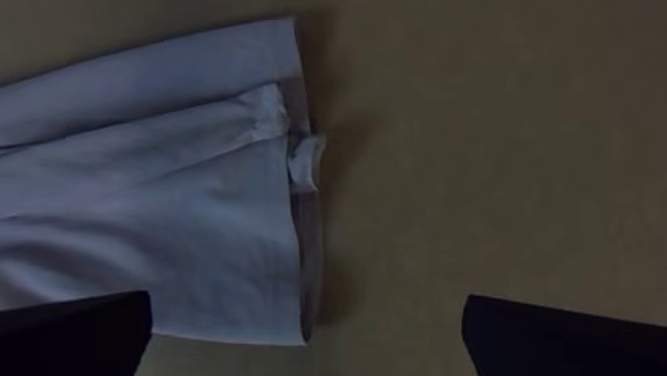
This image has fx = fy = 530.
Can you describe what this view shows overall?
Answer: A pale bluish-grey piece of cloth lies on a brownish surface, coming in from the left side. Two dark gripper fingers show at the bottom corners. The lighting is dim, and the right side of the surface is mostly empty.
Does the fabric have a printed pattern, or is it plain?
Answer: It looks plain, with no printed pattern visible.
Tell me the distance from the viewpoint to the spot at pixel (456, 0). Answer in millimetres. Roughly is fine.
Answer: About 329 mm
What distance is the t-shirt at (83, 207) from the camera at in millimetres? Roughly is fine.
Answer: About 305 mm
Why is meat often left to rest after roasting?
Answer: So it keeps more of its juices.
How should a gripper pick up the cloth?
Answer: Pinch an edge gently and lift slowly.
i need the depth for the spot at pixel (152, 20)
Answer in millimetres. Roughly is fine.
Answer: About 338 mm
